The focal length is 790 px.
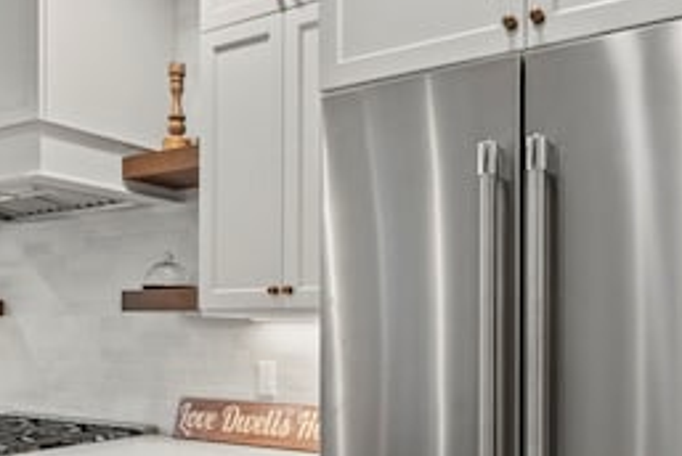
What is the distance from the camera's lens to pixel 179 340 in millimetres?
2871

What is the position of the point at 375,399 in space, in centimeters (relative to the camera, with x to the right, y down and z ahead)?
(7, 35, 157)

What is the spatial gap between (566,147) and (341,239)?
0.49m

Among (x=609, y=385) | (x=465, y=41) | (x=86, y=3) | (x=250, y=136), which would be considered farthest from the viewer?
(x=86, y=3)

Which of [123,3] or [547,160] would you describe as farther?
[123,3]

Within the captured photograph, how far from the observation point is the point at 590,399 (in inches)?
52.8

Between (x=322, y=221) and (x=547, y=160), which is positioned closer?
(x=547, y=160)

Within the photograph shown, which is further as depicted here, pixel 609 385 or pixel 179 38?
pixel 179 38

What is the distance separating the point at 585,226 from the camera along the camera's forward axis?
1.39 meters

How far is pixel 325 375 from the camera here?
1.65 meters

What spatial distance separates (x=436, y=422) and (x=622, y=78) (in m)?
0.69

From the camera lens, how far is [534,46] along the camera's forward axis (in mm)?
1511

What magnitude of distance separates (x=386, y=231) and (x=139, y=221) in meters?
1.68

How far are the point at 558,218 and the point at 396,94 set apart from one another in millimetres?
435

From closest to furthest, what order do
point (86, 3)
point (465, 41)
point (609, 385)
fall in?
point (609, 385) < point (465, 41) < point (86, 3)

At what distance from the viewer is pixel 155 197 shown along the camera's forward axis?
2.85 meters

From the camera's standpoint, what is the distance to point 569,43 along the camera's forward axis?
4.82 ft

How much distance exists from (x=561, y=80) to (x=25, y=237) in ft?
8.62

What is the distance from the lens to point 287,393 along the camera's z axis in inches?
101

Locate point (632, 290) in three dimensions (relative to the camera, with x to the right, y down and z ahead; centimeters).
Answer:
(49, 11, 133)

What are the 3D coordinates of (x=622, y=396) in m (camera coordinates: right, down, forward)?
(0.47, 0.29, 1.31)

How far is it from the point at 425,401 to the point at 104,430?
5.68ft

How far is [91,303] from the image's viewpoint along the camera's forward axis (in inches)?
124
